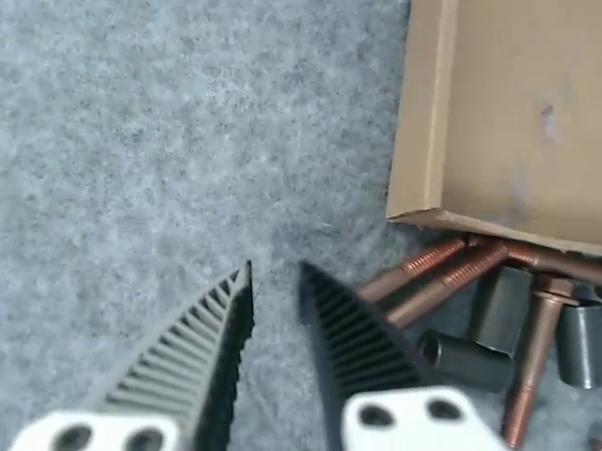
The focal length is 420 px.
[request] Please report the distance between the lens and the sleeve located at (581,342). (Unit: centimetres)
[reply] 14.7 cm
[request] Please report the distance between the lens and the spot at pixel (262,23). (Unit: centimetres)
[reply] 16.9 cm
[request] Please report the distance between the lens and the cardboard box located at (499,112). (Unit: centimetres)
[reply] 17.1 cm
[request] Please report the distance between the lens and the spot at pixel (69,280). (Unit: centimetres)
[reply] 16.0 cm
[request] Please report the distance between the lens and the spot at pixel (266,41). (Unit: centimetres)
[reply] 16.8 cm
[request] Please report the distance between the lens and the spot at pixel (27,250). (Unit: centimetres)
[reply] 15.9 cm
